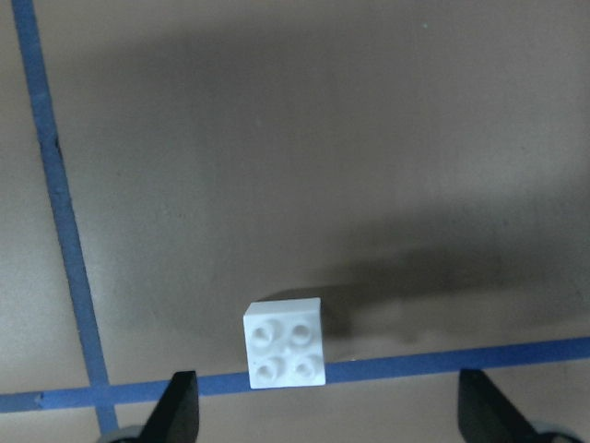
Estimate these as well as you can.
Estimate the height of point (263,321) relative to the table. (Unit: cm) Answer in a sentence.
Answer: Measured up from the table, point (263,321) is at 2.2 cm.
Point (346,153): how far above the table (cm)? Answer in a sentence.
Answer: Measured up from the table, point (346,153) is at 0.0 cm.
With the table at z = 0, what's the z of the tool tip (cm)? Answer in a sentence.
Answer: The fingertips are 3.2 cm off the table.
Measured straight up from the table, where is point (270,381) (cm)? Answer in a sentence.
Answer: Measured up from the table, point (270,381) is at 2.5 cm.
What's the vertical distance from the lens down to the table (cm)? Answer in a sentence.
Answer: The camera is 18.5 cm above the table.
